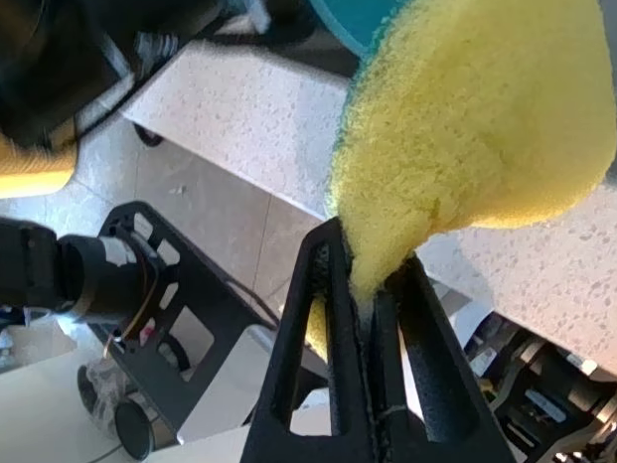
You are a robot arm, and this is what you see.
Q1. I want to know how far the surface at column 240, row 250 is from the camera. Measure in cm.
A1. 186.9 centimetres

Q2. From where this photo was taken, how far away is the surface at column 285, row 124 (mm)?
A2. 499 millimetres

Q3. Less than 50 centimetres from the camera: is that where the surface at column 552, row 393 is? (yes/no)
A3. no

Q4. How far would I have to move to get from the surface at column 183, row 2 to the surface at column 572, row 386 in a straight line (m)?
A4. 0.981 metres

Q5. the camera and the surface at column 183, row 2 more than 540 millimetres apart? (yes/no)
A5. no

